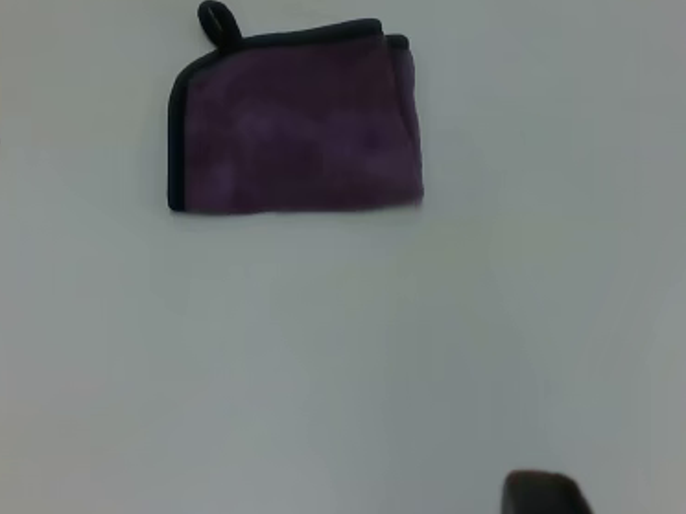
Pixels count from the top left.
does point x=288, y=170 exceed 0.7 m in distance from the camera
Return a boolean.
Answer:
false
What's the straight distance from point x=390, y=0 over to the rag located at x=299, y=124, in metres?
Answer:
~0.111 m
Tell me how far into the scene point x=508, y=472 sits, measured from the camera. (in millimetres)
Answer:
~488 mm
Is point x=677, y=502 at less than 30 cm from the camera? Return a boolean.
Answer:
false
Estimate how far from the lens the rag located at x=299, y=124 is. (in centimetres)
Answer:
~57.3 cm
